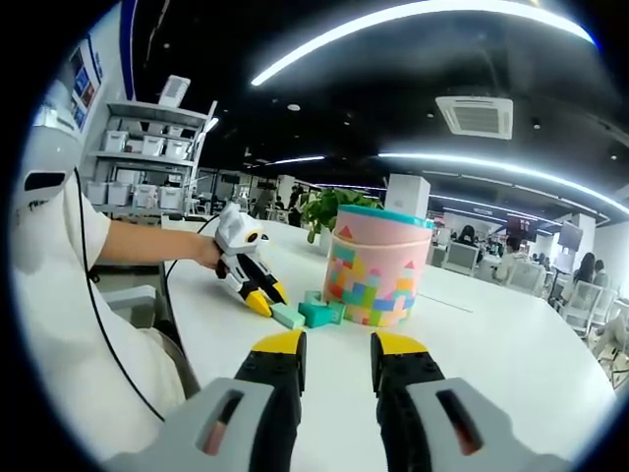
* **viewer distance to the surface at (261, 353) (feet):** 0.3
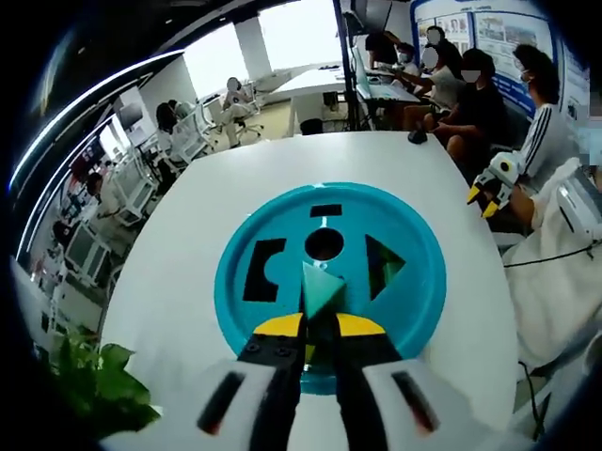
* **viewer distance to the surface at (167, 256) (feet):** 1.6
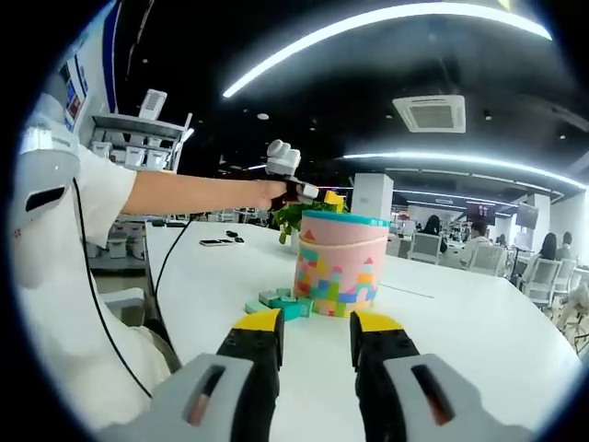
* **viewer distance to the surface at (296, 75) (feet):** 6.5
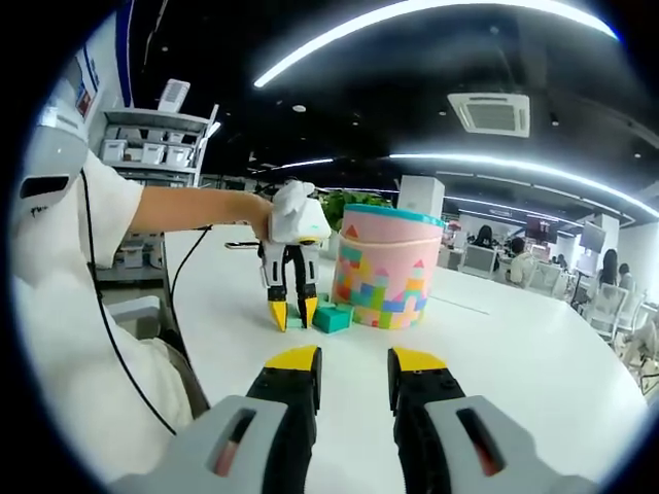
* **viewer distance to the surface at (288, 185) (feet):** 0.8
